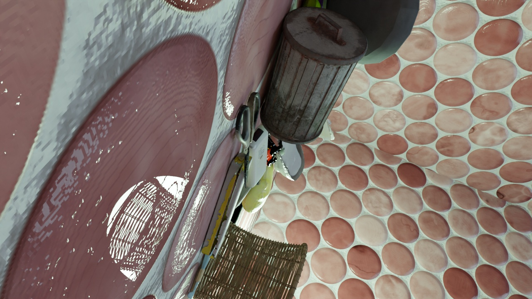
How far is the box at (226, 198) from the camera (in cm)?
68.9
